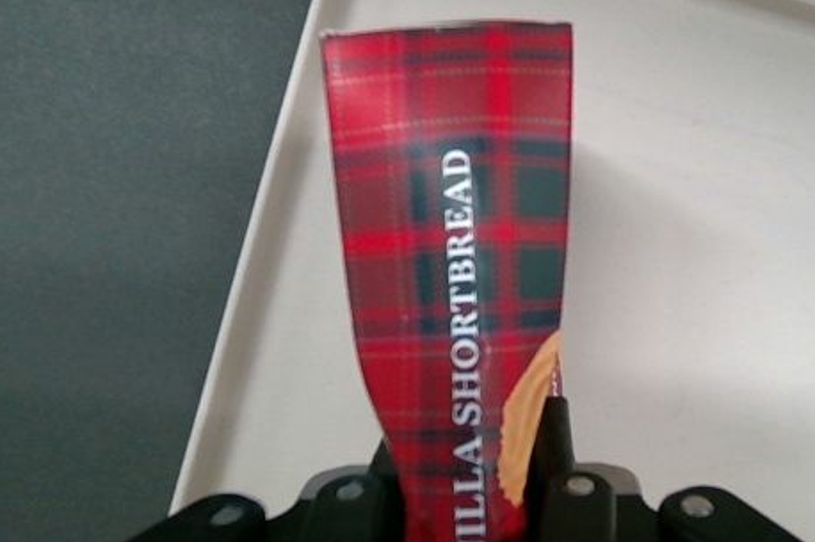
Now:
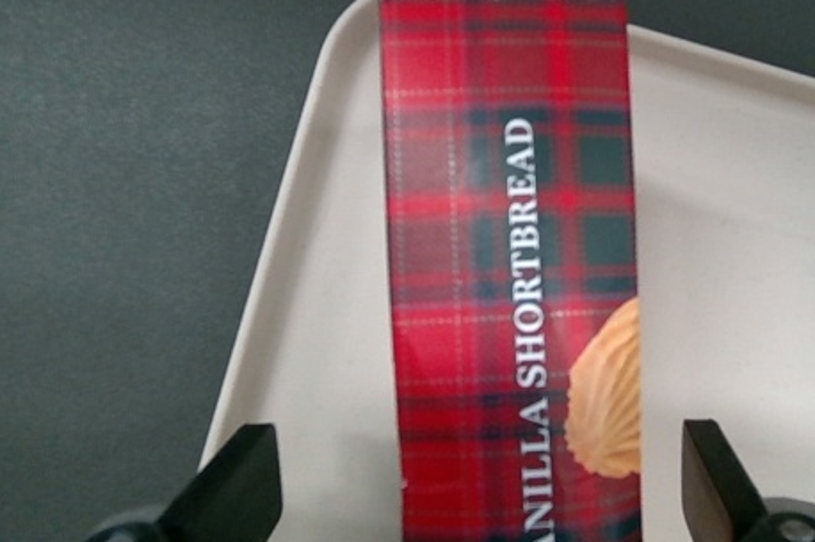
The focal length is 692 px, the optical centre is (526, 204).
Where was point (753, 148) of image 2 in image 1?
[725, 55]
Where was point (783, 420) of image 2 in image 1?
[748, 303]
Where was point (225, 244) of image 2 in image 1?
[241, 137]
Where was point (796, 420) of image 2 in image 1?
[760, 304]
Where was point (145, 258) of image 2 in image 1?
[171, 149]
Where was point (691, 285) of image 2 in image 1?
[664, 179]
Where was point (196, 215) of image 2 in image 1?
[216, 112]
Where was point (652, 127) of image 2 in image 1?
[630, 34]
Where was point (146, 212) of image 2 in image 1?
[172, 108]
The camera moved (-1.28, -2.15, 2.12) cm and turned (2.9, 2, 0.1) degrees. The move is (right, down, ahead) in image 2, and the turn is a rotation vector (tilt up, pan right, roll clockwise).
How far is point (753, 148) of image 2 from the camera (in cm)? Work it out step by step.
Same point in image 1: (725, 55)
Lens distortion: small
Without the rotation = (725, 55) rotated by (-2.9, -2, -0.1) degrees = (697, 92)
Disparity in x = 697 - 753 = -56 px
Pixels from centre = 697 - 526 = 171 px
Depth = (focal length * move right - pixels from centre * move ahead) / disparity = (692 * (-1.28) - 171 * 2.12) / (-56) = (-885.76 - 362.52) / (-56) = -1248.28 / (-56) = 22.3 cm
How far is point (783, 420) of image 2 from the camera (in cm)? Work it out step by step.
Same point in image 1: (748, 303)
Lens distortion: small
Without the rotation = (748, 303) rotated by (-2.9, -2, -0.1) degrees = (724, 337)
Disparity in y = 337 - 420 = -83 px
Pixels from centre = 337 - 204 = 133 px
Depth = (focal length * move down - pixels from centre * move ahead) / disparity = (692 * (-2.15) - 133 * 2.12) / (-83) = (-1487.8 - 281.96) / (-83) = -1769.76 / (-83) = 21.3 cm
